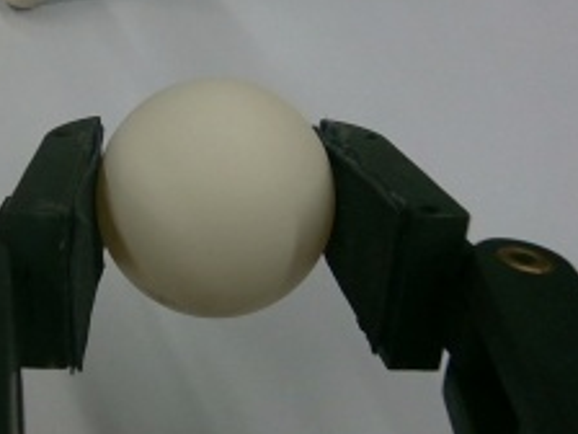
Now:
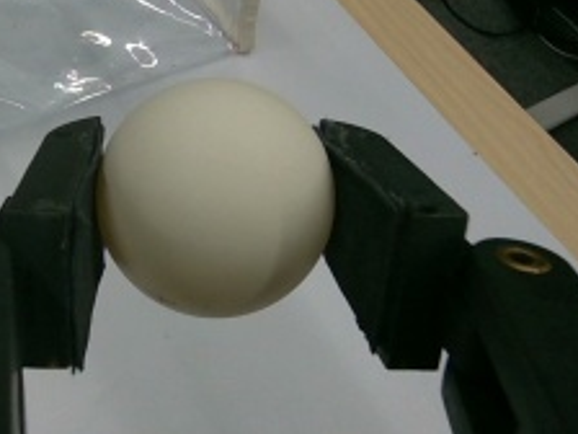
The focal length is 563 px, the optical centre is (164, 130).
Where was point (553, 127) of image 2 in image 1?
out of view
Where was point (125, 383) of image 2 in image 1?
hidden
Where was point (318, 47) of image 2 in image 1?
out of view
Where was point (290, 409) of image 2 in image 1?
out of view
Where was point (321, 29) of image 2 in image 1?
out of view
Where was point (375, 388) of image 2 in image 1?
out of view
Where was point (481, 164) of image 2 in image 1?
out of view
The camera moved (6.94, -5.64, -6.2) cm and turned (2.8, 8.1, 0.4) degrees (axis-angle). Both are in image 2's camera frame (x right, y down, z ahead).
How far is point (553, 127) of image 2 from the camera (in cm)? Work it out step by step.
Match in image 1: out of view, so can't triangulate
Depth by eye ≈ 125.2 cm
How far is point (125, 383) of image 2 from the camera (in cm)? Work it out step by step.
Match in image 1: hidden, so can't triangulate
Depth by eye ≈ 23.6 cm
